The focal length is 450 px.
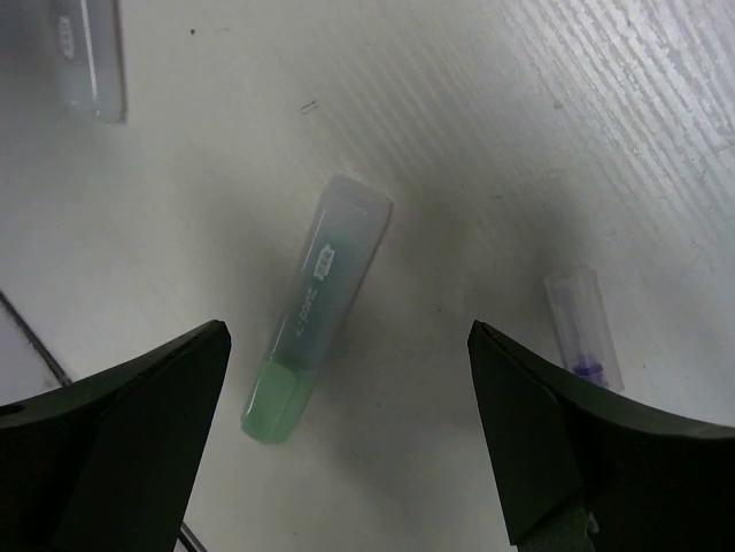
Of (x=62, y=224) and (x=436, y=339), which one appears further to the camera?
(x=62, y=224)

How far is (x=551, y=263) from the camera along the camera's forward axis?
142 mm

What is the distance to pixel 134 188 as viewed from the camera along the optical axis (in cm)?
18.6

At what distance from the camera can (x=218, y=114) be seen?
0.532ft

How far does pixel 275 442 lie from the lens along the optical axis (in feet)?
0.624

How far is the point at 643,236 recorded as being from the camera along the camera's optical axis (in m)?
0.131

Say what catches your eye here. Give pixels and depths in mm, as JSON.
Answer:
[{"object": "green-tipped marker", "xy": [316, 312], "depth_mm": 162}, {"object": "thin dark pen", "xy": [38, 352], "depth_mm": 240}, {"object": "orange-capped marker", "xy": [86, 59], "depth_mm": 159}]

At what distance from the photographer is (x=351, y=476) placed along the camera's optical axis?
20.0 cm

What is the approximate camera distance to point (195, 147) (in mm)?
170

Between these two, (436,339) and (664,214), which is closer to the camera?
(664,214)

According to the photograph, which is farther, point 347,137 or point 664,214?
point 347,137

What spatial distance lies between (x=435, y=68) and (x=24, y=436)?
0.131 metres

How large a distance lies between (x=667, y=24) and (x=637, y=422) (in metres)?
0.104

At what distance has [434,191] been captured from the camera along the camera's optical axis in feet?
0.481

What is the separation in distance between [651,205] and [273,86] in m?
0.124

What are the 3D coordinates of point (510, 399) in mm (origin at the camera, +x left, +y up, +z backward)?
(-35, -29, -110)

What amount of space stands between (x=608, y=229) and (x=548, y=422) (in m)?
0.073

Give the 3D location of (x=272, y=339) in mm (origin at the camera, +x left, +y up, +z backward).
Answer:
(37, -22, -174)
